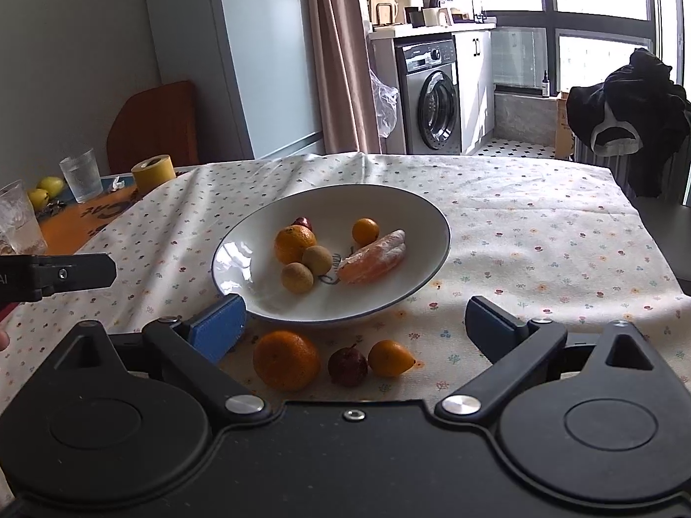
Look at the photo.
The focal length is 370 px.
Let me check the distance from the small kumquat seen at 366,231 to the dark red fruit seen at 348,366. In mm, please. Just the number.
152

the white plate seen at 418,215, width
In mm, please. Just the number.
198

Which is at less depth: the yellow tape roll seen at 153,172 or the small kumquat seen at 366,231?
small kumquat

